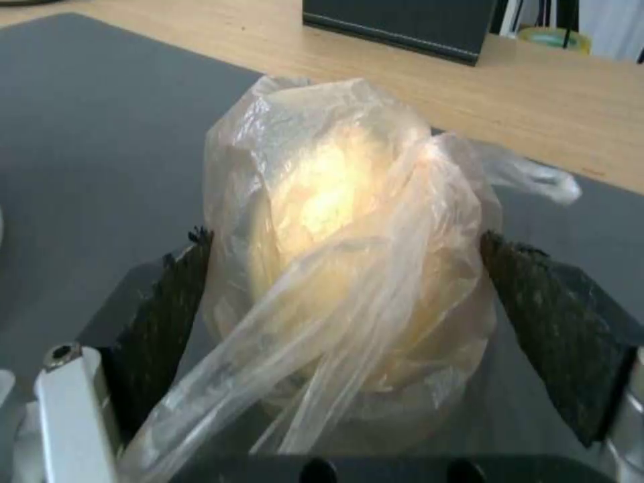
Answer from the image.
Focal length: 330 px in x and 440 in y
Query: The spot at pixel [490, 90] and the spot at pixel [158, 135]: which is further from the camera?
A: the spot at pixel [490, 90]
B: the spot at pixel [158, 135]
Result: A
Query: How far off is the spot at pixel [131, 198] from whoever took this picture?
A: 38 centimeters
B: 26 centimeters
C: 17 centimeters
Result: C
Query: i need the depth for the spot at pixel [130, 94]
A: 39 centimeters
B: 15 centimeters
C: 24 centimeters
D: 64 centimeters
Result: C
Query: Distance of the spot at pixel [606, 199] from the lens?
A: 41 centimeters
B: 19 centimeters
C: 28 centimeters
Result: B
